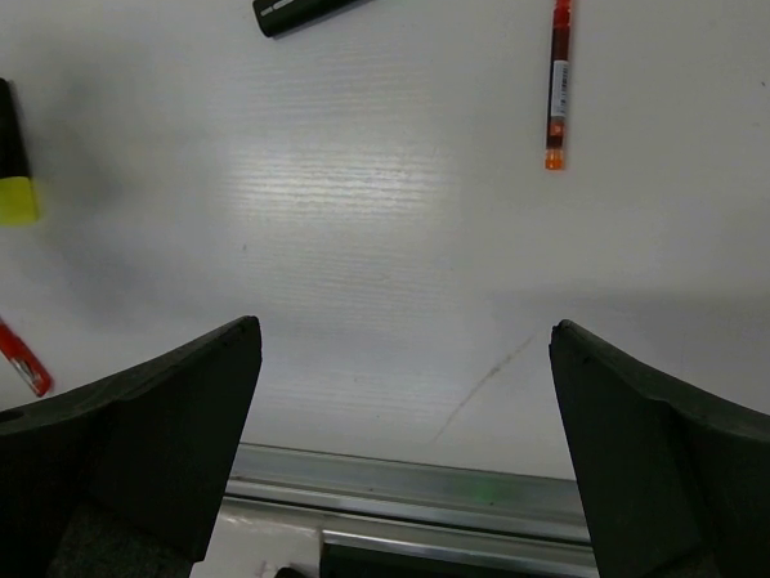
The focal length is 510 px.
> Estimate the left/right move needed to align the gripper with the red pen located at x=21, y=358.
left: 0.302 m
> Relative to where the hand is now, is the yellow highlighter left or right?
left
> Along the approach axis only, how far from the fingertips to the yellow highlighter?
about 0.181 m
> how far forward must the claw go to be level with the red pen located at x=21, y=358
about 0.108 m
